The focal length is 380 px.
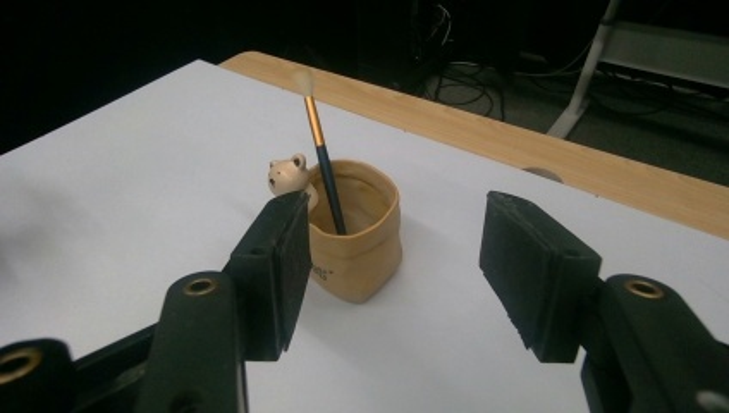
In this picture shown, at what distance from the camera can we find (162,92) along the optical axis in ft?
1.771

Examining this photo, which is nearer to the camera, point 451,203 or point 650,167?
point 451,203

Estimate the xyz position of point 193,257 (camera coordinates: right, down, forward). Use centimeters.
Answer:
(-14.6, 4.4, 32.0)

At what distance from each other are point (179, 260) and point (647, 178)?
44.9 centimetres

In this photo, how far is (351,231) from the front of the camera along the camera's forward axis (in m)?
0.305

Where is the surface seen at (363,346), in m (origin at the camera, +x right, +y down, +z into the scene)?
(0.000, 0.095, 0.253)

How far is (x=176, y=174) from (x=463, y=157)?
12.06 inches

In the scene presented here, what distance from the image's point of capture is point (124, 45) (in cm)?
90.5

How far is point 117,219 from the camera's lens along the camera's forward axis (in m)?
0.362

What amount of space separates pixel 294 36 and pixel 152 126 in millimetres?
1054

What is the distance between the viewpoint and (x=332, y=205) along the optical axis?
25.8 cm

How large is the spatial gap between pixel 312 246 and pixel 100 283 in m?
0.201

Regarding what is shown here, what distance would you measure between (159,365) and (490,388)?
224mm

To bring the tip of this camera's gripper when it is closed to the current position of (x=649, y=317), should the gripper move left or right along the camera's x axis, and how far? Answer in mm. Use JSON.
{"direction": "right", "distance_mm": 37}

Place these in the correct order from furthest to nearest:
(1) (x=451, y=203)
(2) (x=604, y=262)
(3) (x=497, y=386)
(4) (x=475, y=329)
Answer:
(1) (x=451, y=203)
(2) (x=604, y=262)
(4) (x=475, y=329)
(3) (x=497, y=386)

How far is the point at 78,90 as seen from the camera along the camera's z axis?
0.854m

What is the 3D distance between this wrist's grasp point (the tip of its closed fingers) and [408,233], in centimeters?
20.9

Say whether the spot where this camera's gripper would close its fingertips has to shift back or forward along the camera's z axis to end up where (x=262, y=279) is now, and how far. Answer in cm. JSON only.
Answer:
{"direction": "back", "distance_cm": 4.0}

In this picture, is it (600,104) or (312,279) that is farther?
(600,104)

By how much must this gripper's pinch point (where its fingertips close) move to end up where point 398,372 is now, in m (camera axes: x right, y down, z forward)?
(0.013, 0.100, 0.126)

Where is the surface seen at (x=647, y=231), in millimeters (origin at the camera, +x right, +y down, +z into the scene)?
(228, 20, 298)

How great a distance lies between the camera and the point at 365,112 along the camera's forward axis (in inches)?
19.46

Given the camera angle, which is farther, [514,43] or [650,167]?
[514,43]

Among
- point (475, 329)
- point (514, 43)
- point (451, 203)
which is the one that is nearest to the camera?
point (475, 329)

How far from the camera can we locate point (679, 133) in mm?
1493

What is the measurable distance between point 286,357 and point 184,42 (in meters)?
1.060

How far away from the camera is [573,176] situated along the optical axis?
15.00 inches
